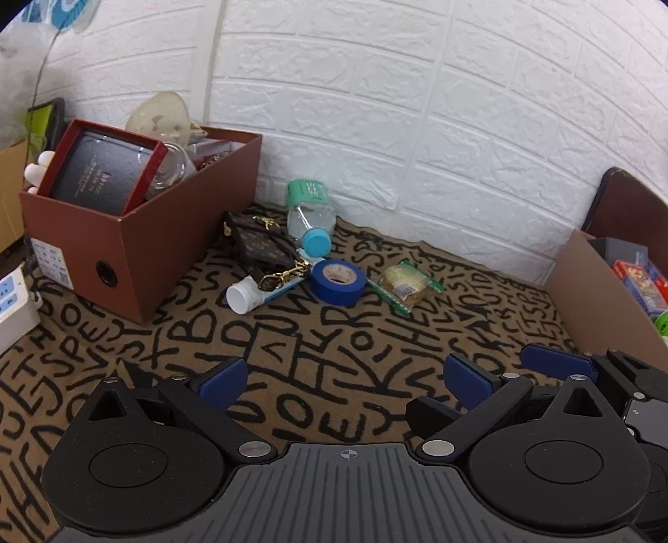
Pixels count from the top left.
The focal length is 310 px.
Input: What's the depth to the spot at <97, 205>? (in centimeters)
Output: 20.7 cm
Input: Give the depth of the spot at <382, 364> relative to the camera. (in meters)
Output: 0.265 m
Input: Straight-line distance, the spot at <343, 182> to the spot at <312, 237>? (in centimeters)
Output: 15.9 cm
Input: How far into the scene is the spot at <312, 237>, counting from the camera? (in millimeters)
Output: 333 mm
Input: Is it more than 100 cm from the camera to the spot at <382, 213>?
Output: no
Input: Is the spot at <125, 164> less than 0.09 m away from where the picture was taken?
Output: no
